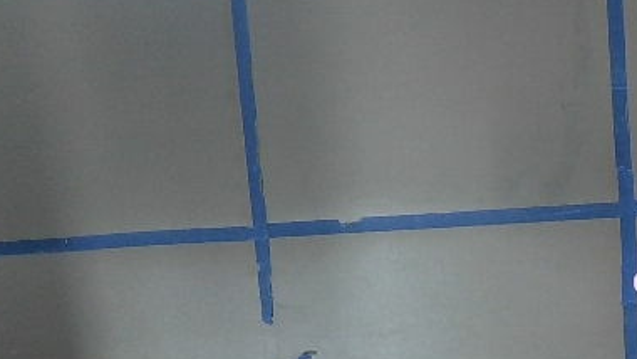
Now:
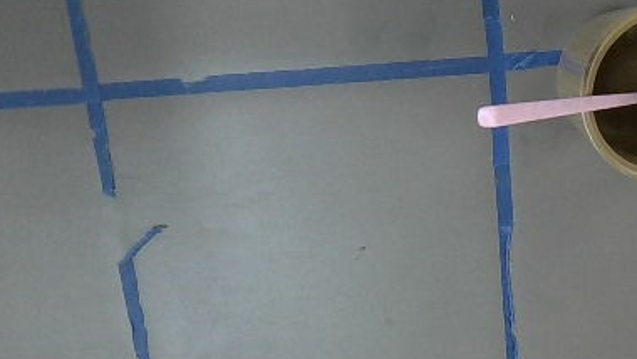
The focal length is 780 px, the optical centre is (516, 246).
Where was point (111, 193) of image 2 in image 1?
[269, 321]
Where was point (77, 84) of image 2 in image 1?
[249, 223]
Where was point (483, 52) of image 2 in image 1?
[615, 198]
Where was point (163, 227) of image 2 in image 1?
[313, 353]
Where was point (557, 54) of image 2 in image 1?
out of view
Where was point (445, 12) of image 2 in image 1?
[580, 162]
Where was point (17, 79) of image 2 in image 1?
[198, 218]
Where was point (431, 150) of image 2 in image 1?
[563, 288]
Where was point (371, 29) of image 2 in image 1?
[512, 177]
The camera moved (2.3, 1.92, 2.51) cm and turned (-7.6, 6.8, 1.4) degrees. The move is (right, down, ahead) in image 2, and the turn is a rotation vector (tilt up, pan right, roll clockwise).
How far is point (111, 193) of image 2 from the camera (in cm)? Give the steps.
Same point in image 1: (269, 321)
Lens distortion: small
With the camera's turn undone = (269, 321) rotated by (7.6, -6.8, -1.4) degrees = (165, 226)
Shift in x = 165 - 111 = 54 px
Pixels from centre = 165 - 516 = -351 px
Depth = (focal length * move right - pixels from centre * move ahead) / shift = (780 * 2.3 - (-351) * 2.51) / 54 = (1794 - (-881.01)) / 54 = 2675.01 / 54 = 49.5 cm
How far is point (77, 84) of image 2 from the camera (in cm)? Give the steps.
Same point in image 1: (249, 223)
Lens distortion: small
With the camera's turn undone = (249, 223) rotated by (7.6, -6.8, -1.4) degrees = (135, 123)
Shift in x = 135 - 77 = 58 px
Pixels from centre = 135 - 516 = -381 px
Depth = (focal length * move right - pixels from centre * move ahead) / shift = (780 * 2.3 - (-381) * 2.51) / 58 = (1794 - (-956.31)) / 58 = 2750.31 / 58 = 47.4 cm
